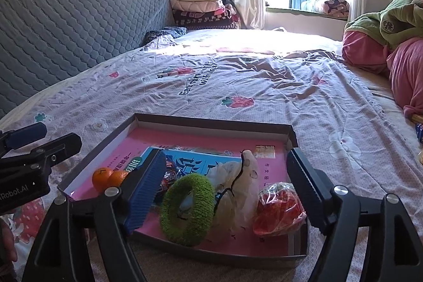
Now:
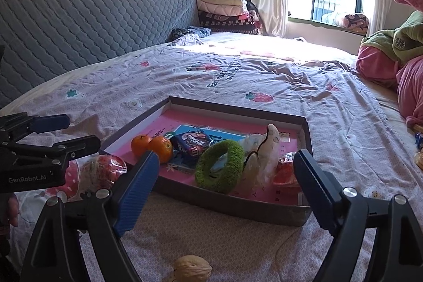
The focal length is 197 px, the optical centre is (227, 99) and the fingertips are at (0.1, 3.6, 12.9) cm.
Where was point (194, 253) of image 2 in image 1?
out of view
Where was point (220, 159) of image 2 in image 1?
[188, 196]
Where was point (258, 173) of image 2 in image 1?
[234, 215]
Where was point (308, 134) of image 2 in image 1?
[296, 145]
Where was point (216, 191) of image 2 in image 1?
[183, 245]
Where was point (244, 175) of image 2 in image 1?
[216, 221]
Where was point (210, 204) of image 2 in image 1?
[180, 254]
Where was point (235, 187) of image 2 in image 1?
[206, 237]
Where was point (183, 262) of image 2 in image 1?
out of view
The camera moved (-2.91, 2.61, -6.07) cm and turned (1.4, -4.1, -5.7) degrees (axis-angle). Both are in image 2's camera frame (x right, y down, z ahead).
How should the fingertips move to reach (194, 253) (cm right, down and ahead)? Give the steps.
Same point in image 1: out of view, so can't triangulate
Depth: about 15.0 cm
Right of the camera: about -3.3 cm
Down from the camera: about 15.5 cm
Offset = (right, down, depth) - fingertips = (-3.3, 15.5, 15.0) - (0.1, 3.6, 12.9) = (-3.4, 11.9, 2.1) cm
If I closed now, would that point be between the fingertips? no
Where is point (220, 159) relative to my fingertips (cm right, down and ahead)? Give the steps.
Same point in image 1: (188, 196)
Lens distortion: too large to triangulate
Depth: about 25.3 cm
Right of the camera: about -1.0 cm
Down from the camera: about 8.0 cm
Offset = (right, down, depth) - fingertips = (-1.0, 8.0, 25.3) - (0.1, 3.6, 12.9) = (-1.1, 4.4, 12.4) cm
If I closed now, would that point be between the fingertips? no
